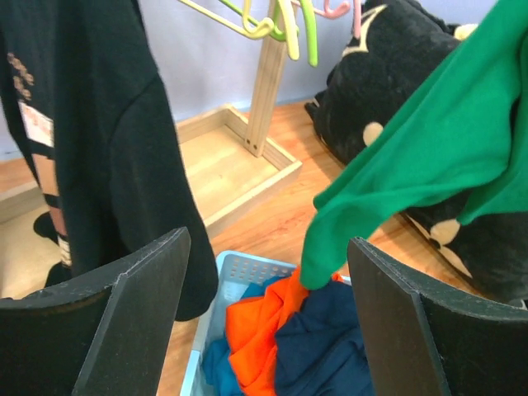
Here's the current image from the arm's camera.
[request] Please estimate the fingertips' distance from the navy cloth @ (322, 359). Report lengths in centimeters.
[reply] 23.3 cm away.
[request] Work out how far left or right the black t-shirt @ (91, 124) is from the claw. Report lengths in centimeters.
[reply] Close to 10.4 cm left.
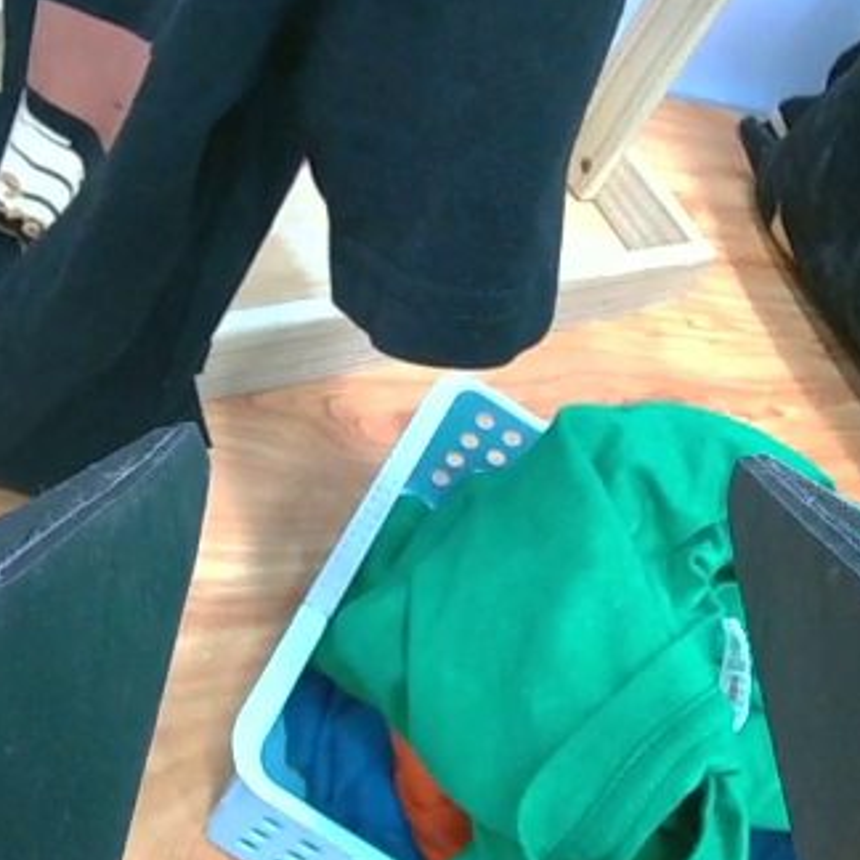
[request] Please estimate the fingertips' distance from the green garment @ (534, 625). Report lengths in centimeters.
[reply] 17.4 cm away.
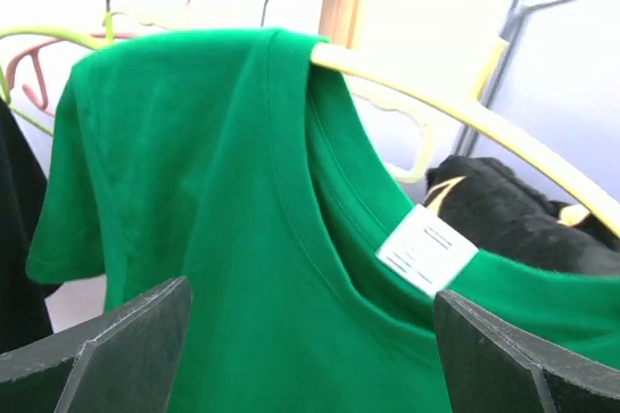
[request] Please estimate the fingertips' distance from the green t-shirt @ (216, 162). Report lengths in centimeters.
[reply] 9.6 cm away.
